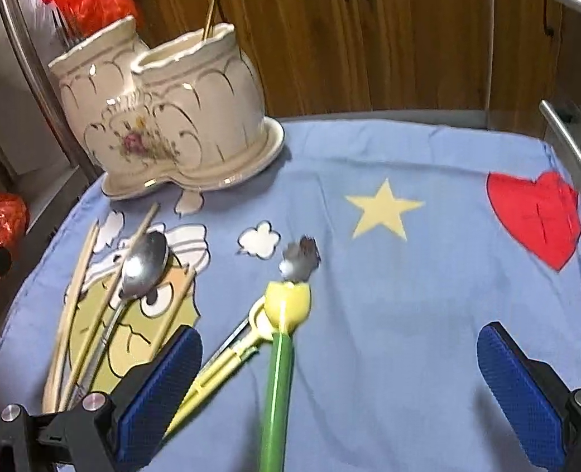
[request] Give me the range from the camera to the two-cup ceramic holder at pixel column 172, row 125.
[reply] 21.3 centimetres
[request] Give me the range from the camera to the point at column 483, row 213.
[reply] 19.0 centimetres
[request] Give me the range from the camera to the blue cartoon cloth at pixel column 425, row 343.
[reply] 14.8 centimetres
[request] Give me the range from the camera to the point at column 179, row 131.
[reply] 21.6 centimetres
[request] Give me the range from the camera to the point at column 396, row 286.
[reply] 17.5 centimetres
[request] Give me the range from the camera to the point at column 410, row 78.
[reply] 98.7 centimetres
